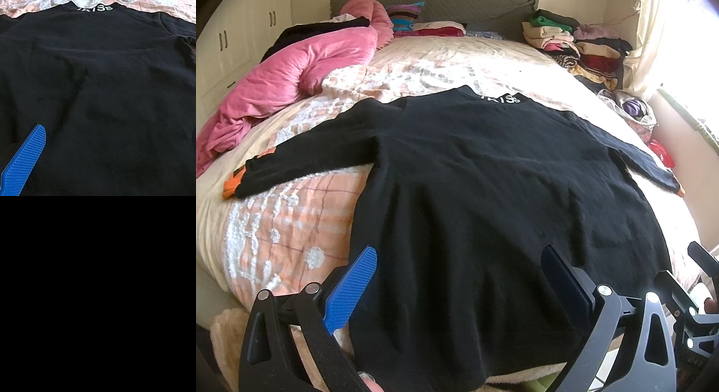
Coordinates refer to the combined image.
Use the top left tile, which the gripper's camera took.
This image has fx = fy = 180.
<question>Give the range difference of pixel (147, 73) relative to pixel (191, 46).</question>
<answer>Approx. -3.9 centimetres</answer>
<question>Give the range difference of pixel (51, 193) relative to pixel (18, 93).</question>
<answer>Approx. -7.8 centimetres</answer>
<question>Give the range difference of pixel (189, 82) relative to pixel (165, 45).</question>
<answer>Approx. -6.2 centimetres</answer>
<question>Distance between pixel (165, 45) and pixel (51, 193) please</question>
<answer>Approx. 28.1 centimetres</answer>
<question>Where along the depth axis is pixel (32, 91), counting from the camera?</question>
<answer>Approx. 24.5 centimetres</answer>
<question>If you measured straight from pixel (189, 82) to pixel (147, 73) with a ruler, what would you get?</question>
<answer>Approx. 6.2 centimetres</answer>
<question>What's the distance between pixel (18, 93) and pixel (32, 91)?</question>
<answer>Approx. 2.1 centimetres</answer>
